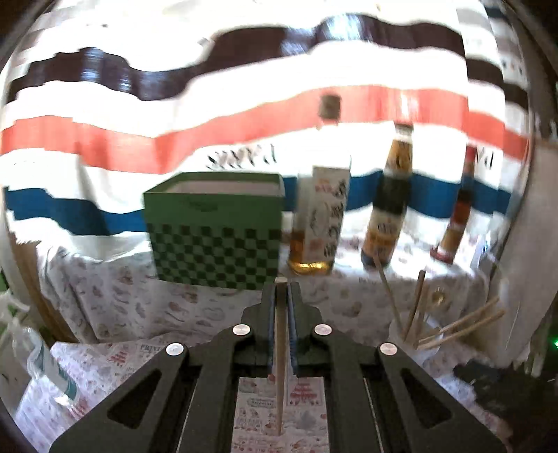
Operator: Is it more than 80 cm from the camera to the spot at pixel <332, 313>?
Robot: no
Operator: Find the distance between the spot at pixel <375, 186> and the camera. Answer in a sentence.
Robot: Looking through the camera, the spot at pixel <375, 186> is about 31.5 cm away.
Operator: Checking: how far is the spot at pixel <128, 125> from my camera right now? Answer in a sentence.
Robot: From the look of it, the spot at pixel <128, 125> is 24.8 cm from the camera.
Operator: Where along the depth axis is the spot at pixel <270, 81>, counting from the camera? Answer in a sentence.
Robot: The spot at pixel <270, 81> is at a depth of 25.6 cm.
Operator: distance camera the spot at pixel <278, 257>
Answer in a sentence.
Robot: The spot at pixel <278, 257> is at a depth of 25.7 cm.
